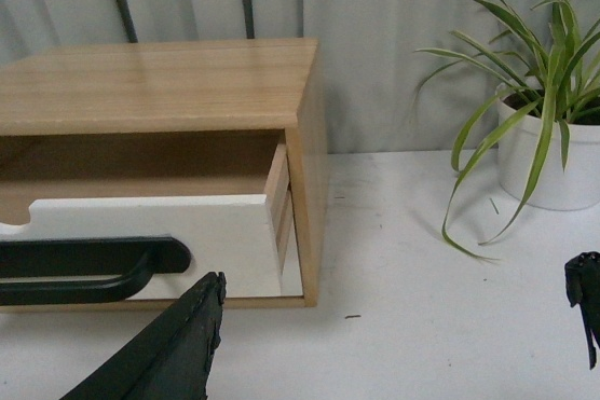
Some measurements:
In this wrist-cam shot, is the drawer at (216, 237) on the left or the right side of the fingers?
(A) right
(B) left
B
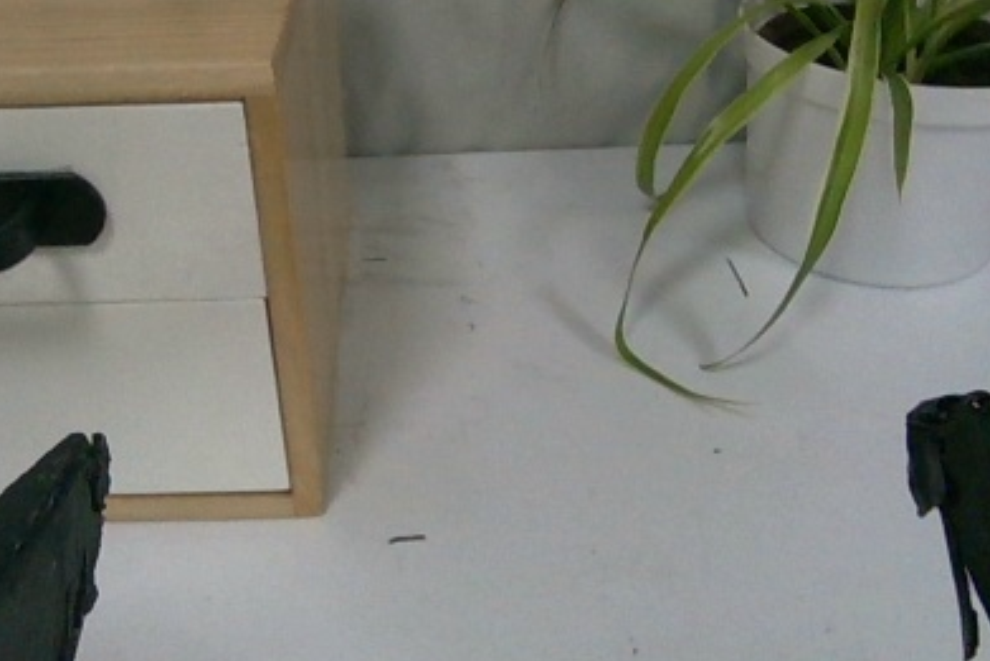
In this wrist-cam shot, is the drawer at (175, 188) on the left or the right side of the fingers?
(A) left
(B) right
A
